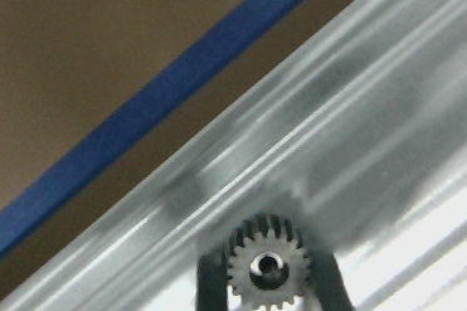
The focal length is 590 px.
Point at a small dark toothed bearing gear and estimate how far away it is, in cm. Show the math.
Pixel: (266, 257)
Edges: (268, 215), (268, 309)
Apparent size = 309 - 215 = 94 px
Physical size ≈ 2.4 cm
Distance from the camera = focal length * physical size / apparent size = 590 * 2.4 / 94 = 15.1 cm
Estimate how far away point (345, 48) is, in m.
0.15
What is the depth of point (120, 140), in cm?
15.8
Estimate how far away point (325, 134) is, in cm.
15.3
